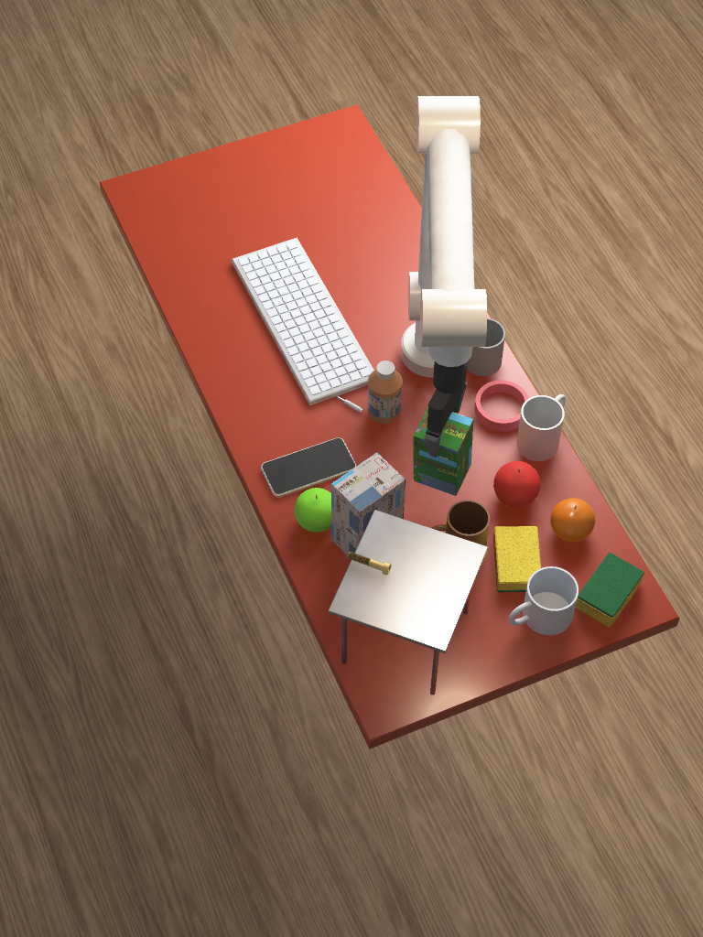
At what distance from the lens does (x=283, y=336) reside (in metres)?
2.907

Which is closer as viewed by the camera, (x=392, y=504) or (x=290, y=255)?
(x=392, y=504)

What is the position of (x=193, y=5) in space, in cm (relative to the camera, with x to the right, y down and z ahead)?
(-44.2, -129.5, 462.7)

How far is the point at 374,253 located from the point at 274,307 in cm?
23.4

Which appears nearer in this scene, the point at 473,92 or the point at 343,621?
the point at 343,621

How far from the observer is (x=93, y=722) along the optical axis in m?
3.373

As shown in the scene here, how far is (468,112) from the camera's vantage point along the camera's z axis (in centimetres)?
243.0

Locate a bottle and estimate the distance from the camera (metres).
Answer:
(384, 393), 2.753 metres

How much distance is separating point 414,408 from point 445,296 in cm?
53.3

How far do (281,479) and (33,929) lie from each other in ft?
3.458

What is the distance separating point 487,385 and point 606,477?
0.963m

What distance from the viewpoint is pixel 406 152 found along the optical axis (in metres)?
4.305

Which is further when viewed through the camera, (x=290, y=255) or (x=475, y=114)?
(x=290, y=255)

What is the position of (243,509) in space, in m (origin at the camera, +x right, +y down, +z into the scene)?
(-0.241, 0.090, 3.670)

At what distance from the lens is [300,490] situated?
274.0 centimetres

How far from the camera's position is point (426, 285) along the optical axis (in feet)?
8.928

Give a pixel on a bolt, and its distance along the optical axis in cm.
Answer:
(371,563), 243.8 cm

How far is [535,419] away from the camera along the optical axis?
279.5 centimetres

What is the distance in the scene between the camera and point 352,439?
2.801 metres
